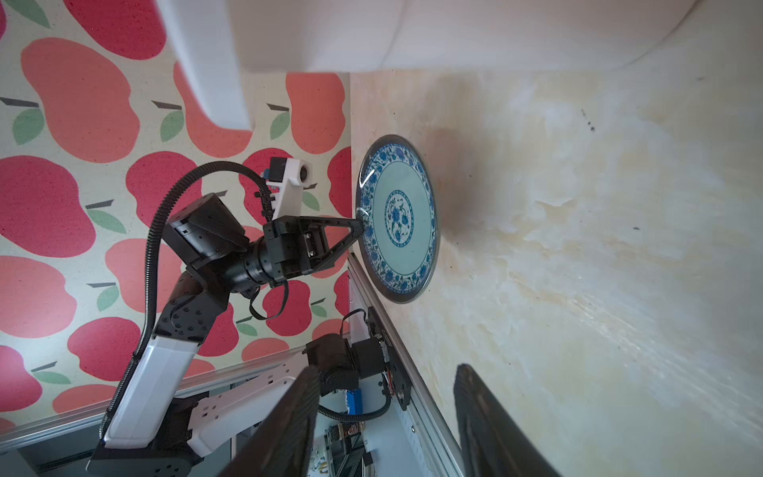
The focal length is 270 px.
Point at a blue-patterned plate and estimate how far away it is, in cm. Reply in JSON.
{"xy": [396, 211], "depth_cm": 27.4}
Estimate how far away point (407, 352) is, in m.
0.453
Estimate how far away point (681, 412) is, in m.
0.126
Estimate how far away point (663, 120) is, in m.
0.120
